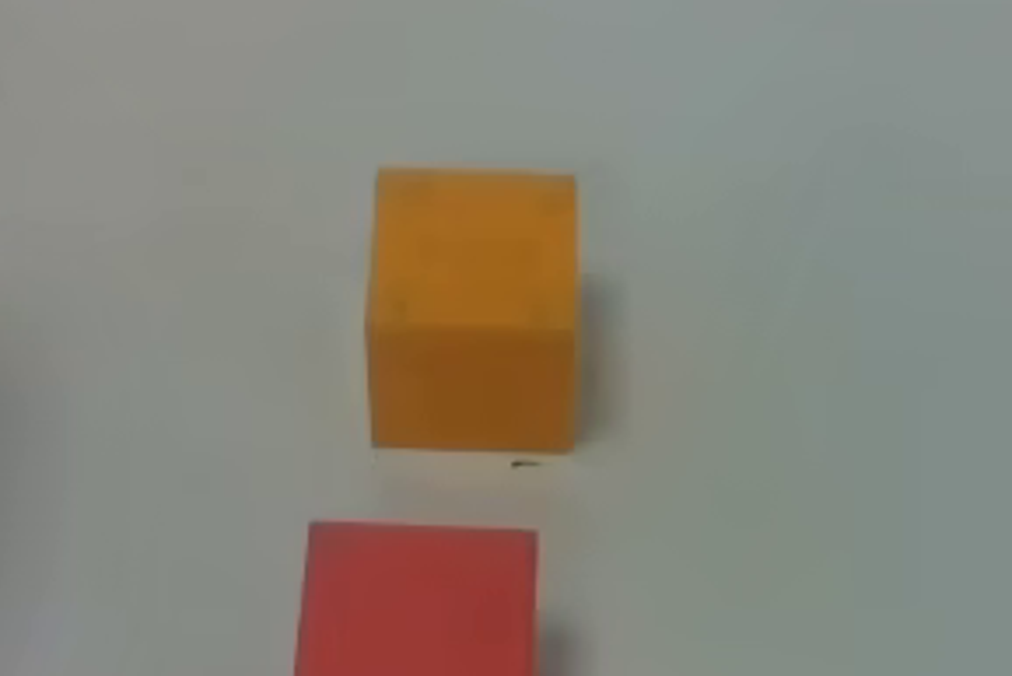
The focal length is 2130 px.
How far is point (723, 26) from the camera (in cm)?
53.6
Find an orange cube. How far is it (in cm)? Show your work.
Location: (474, 309)
Edge pixels: (474, 169), (474, 450)
Size in pixels = 450 - 169 = 281 px
Real size: about 5.7 cm
Depth = focal length * real size / size in pixels = 2130 * 5.7 / 281 = 43.2 cm
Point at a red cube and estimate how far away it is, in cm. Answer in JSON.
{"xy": [418, 674], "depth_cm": 36.2}
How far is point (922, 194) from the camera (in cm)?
50.5
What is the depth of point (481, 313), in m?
0.410
